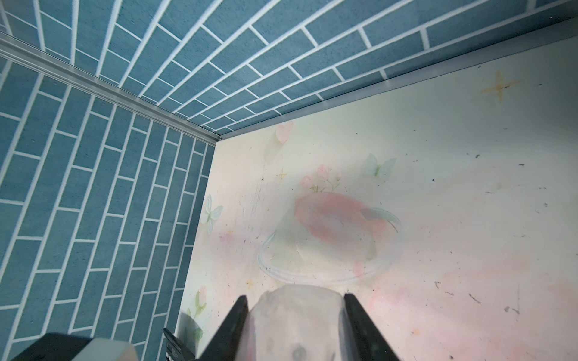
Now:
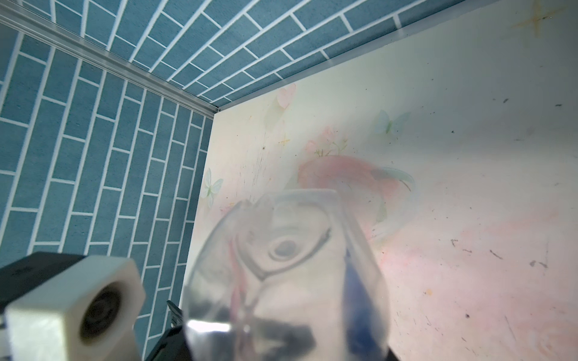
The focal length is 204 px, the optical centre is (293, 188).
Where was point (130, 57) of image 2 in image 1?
[139, 93]
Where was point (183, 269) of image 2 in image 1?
[180, 294]
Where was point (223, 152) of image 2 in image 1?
[223, 180]
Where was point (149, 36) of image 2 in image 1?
[159, 78]
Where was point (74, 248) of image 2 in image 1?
[74, 275]
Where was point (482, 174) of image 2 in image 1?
[460, 222]
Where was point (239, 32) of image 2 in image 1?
[242, 77]
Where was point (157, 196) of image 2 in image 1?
[158, 221]
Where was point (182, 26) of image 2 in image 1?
[190, 71]
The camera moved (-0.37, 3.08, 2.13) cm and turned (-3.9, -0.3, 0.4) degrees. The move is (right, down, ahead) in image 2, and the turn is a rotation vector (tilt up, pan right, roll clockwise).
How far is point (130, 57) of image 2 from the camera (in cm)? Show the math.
Match in image 1: (139, 93)
Lens distortion: small, but non-square pixels can throw off triangulation
Depth ≈ 48.0 cm
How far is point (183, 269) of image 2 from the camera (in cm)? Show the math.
Match in image 1: (180, 294)
Lens distortion: small, but non-square pixels can throw off triangulation
Depth ≈ 63.7 cm
